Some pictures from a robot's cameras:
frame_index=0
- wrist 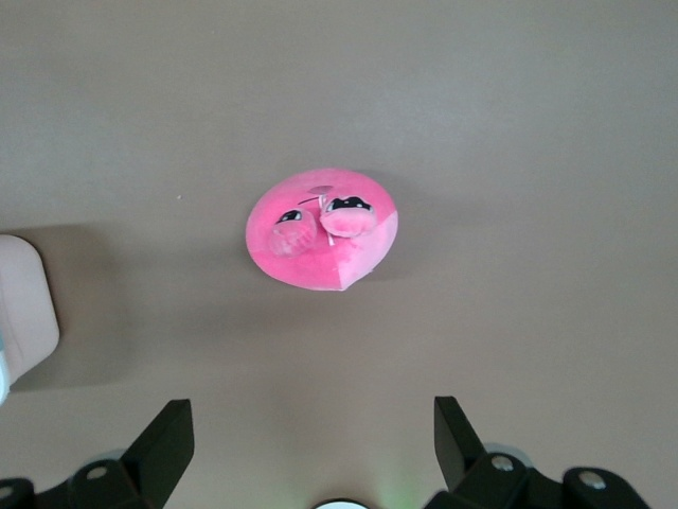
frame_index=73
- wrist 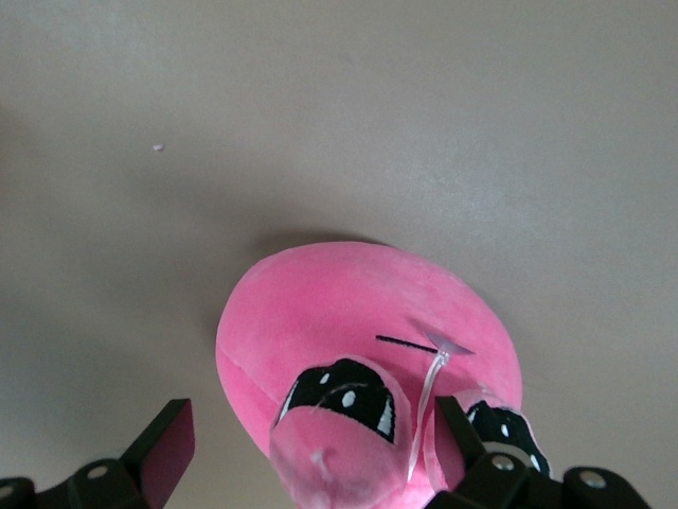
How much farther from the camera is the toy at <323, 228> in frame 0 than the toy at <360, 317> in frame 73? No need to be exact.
23cm
